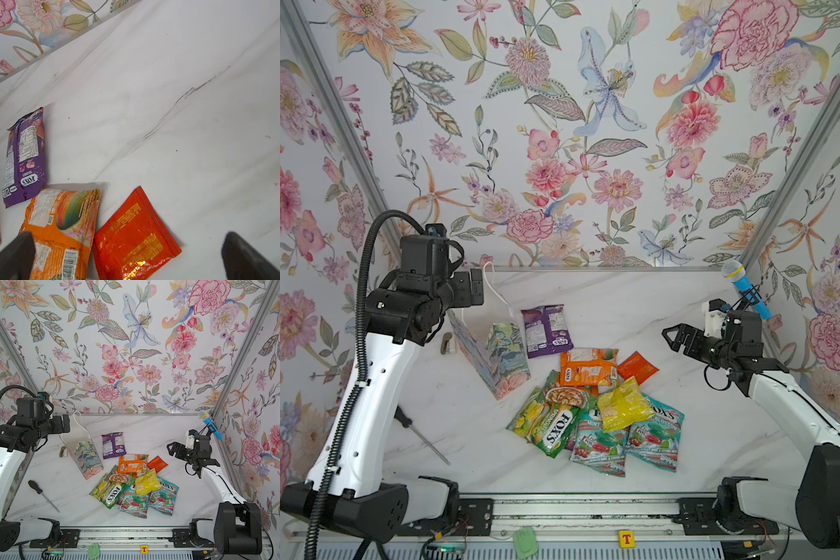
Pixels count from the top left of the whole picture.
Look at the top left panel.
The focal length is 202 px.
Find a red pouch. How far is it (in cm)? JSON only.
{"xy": [133, 245], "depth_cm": 23.3}
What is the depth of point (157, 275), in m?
0.22
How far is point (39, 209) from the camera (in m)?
0.32
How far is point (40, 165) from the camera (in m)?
0.37
